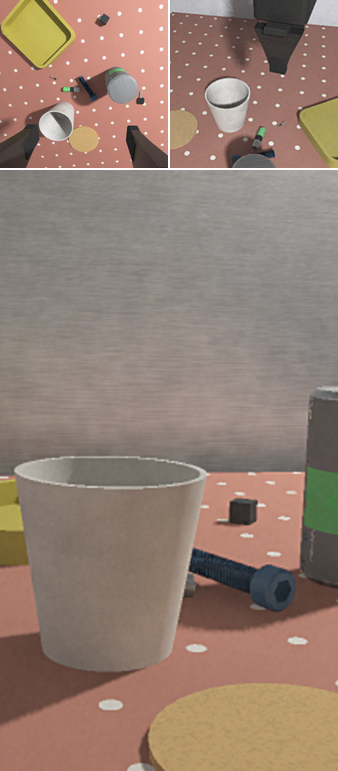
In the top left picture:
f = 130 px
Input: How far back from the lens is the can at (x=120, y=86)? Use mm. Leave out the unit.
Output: 266
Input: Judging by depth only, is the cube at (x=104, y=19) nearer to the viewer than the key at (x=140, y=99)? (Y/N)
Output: Y
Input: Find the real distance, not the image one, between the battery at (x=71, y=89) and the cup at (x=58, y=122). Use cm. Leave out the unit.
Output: 11.7
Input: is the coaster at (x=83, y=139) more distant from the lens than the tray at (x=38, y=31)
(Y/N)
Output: Y
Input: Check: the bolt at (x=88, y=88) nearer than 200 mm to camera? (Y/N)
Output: N
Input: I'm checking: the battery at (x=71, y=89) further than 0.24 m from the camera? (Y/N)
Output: Y
